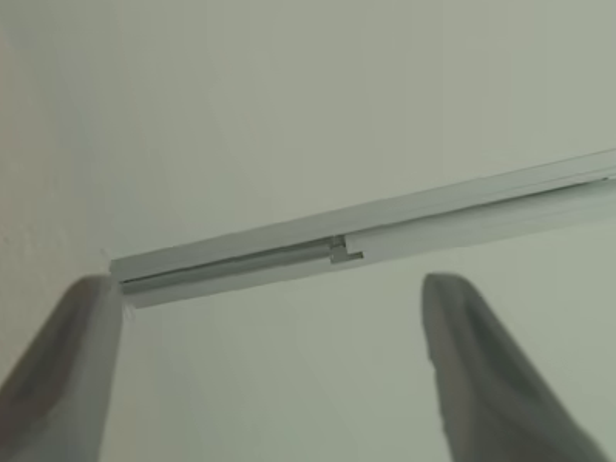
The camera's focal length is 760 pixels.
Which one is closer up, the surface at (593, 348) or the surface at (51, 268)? The surface at (51, 268)
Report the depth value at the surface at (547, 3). 67.6 cm
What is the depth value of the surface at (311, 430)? 89.9 cm
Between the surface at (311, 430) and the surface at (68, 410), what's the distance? 84.8 cm
